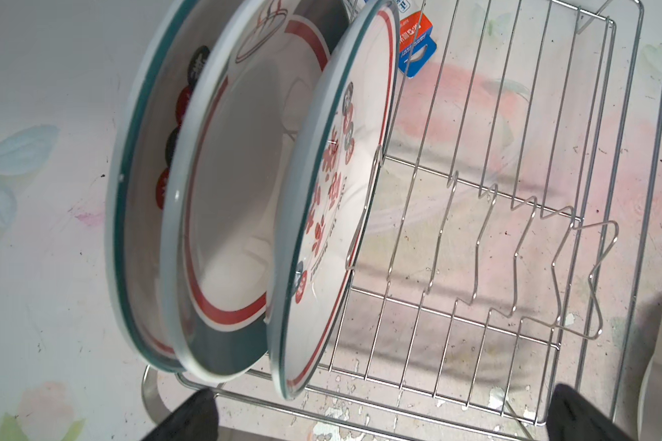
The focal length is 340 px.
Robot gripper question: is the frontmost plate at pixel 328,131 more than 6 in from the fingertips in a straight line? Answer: No.
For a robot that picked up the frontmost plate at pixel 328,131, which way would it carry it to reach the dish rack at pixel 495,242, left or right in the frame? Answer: Right.
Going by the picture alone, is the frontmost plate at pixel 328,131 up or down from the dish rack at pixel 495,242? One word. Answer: Up.
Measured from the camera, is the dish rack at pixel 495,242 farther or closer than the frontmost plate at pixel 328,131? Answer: Farther.
